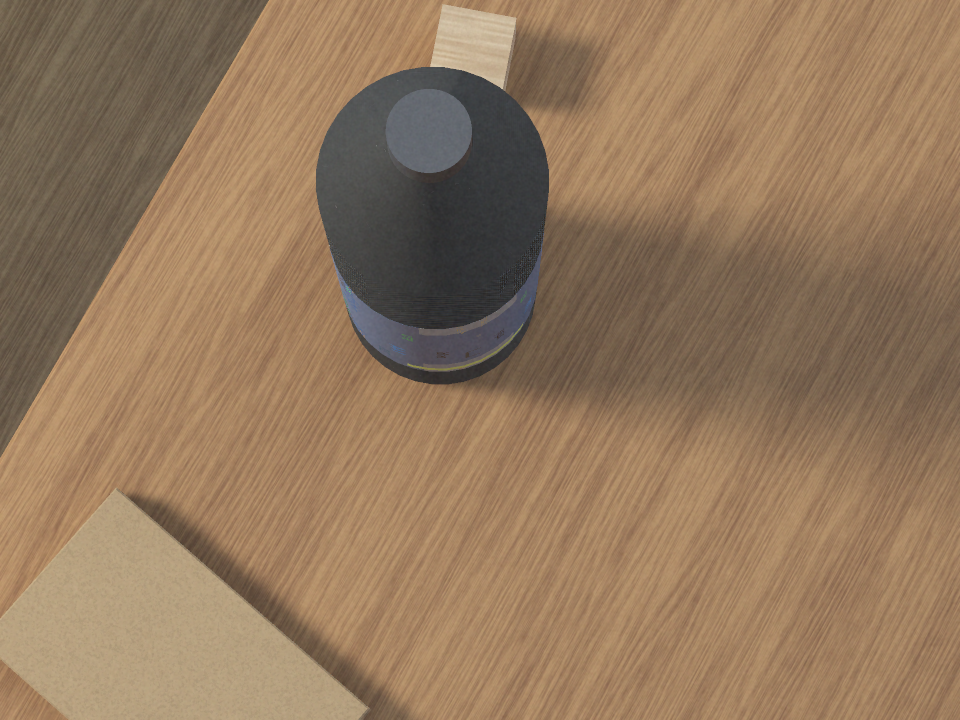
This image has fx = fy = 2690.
Guess how far pixel (x=273, y=691) is from the lens.
Answer:
1.19 m.
Between pixel (x=762, y=464) and the bottle at (x=435, y=220), how far is it?
Answer:
0.31 m.
Need depth of the cube at (x=475, y=43) from the camera.
Answer:
1.22 m.
At what distance from the camera does pixel (x=128, y=561) appear?
Answer:
1.20 m.
What's the camera depth reading for the bottle at (x=435, y=220)?
Answer:
0.97 m.
